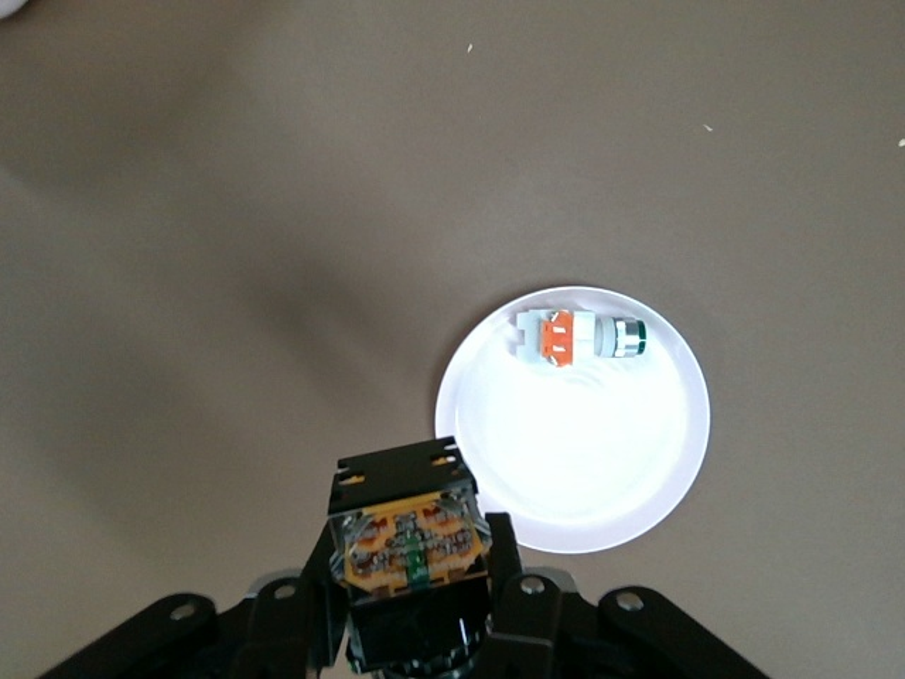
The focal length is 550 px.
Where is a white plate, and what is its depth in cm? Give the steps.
Pixel: (588, 451)
Opposite edges: (510, 301), (646, 530)
Size in pixels = sqrt((646 - 510)^2 + (530 - 301)^2) = 266 px
True size: about 18.6 cm
Distance from the camera = focal length * true size / size in pixels = 550 * 18.6 / 266 = 38.5 cm
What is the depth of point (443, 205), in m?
0.372
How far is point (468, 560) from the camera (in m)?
0.124
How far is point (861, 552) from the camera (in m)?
0.394
